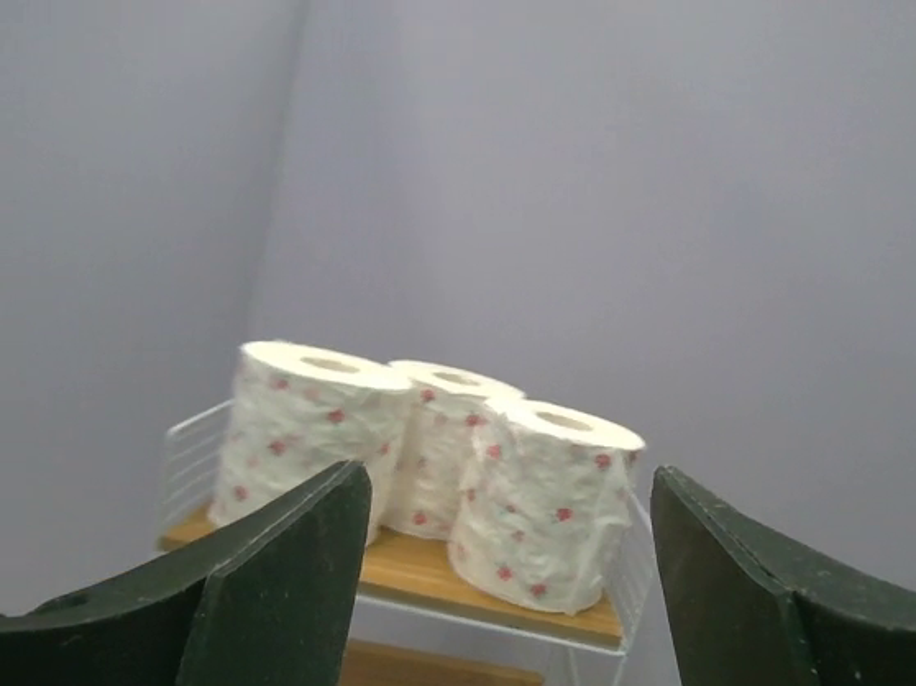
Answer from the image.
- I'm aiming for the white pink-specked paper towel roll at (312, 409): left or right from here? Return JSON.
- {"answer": "left"}
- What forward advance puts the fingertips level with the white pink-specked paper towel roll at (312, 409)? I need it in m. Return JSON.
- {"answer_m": 0.158}
